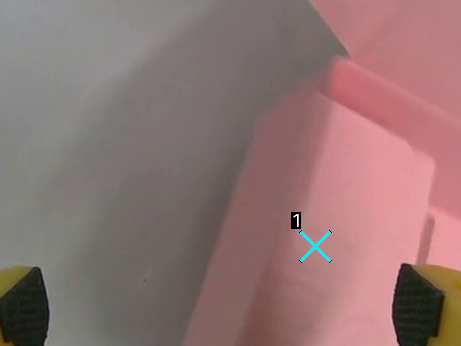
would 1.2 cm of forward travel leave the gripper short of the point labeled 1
yes
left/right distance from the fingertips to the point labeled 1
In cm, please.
right by 2.3 cm
